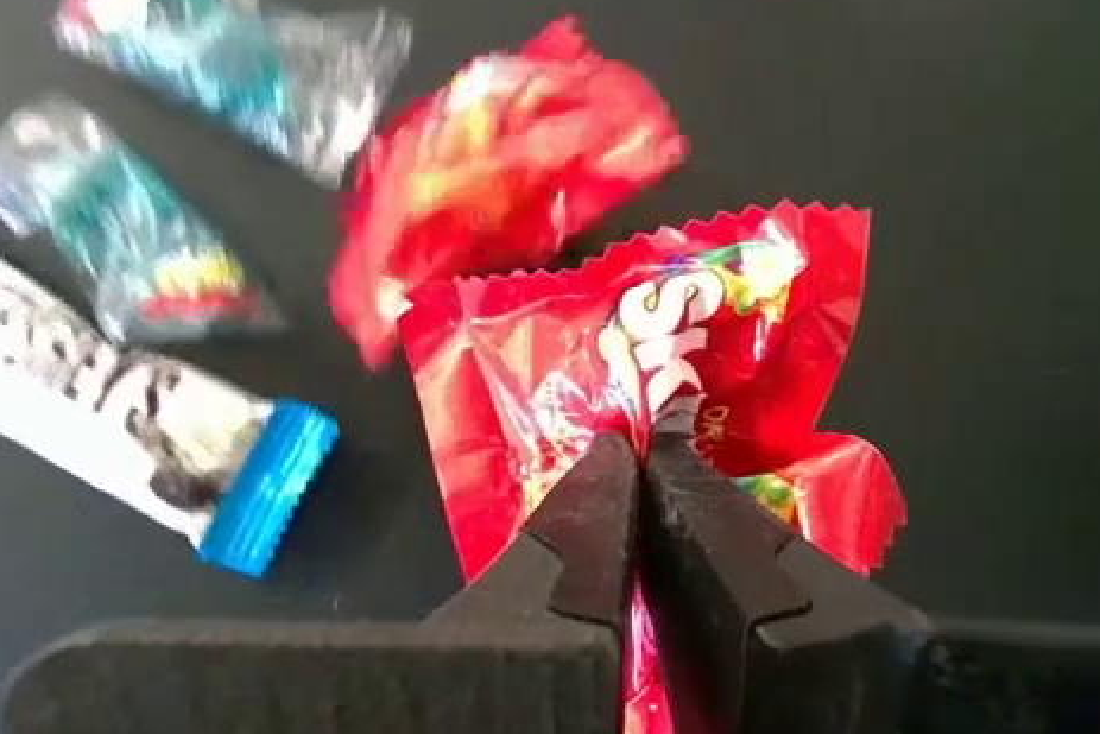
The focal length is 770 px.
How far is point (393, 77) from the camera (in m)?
0.18
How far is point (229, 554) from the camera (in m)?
0.15
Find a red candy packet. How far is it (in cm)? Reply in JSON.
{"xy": [685, 336], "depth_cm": 9.8}
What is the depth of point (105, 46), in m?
0.17
